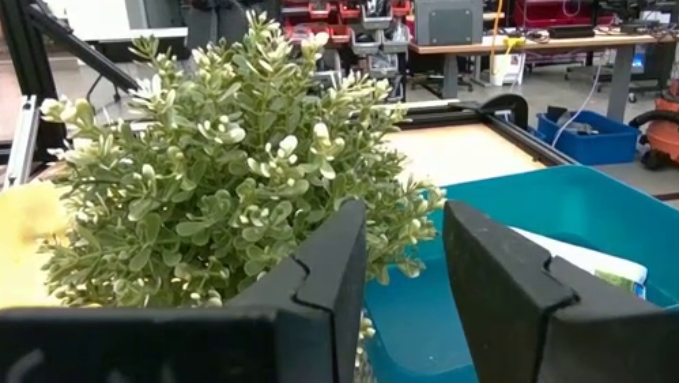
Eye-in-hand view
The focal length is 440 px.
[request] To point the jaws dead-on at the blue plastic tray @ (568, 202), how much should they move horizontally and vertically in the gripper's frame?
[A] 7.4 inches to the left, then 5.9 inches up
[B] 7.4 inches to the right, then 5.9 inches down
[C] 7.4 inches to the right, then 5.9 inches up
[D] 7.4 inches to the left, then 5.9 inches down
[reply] B
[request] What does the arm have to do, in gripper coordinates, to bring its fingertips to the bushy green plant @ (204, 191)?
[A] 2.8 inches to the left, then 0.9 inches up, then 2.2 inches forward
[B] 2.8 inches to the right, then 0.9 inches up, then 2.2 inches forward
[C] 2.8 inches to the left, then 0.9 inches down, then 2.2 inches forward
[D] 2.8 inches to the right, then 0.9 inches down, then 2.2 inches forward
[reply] C
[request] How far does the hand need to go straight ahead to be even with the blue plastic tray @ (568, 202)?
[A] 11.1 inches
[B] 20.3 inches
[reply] A
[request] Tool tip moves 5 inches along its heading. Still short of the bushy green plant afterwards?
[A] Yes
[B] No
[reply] B
